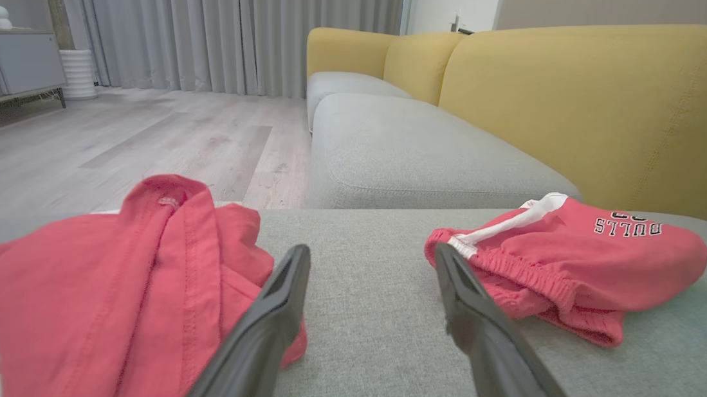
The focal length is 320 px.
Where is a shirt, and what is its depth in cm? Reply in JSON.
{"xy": [106, 304], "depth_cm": 12.7}
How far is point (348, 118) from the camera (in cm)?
91.4
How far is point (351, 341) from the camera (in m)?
0.19
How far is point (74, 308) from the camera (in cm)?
12.6
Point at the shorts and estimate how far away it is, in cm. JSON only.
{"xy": [569, 259], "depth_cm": 21.9}
